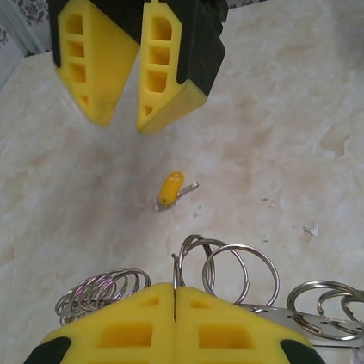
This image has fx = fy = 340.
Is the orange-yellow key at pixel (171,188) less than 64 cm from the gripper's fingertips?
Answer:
yes
